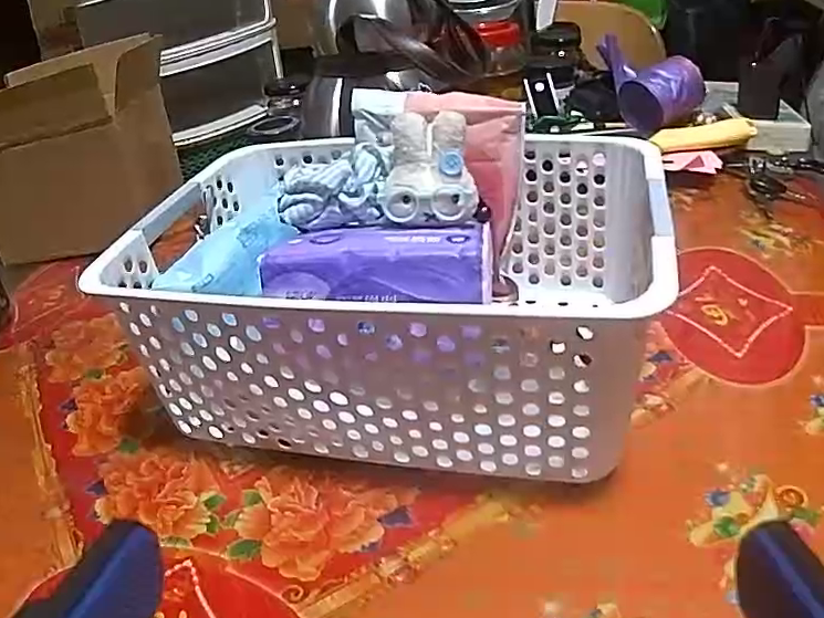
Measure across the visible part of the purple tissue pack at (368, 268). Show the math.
Real span ≈ 12.0 cm
Edges: (260, 273), (486, 263)
Span in pixels = √((486 − 260)² + (273 − 263)²) = 226 px
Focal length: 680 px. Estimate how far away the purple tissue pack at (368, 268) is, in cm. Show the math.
Distance from the camera = focal length × real span / span in pixels = 680 × 12.0 / 226 = 36.1 cm
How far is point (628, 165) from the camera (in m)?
0.416
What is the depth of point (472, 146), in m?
0.436
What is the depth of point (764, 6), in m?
1.022
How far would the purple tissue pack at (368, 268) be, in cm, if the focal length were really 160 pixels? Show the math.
Distance from the camera = focal length × real span / span in pixels = 160 × 12.0 / 226 = 8.5 cm
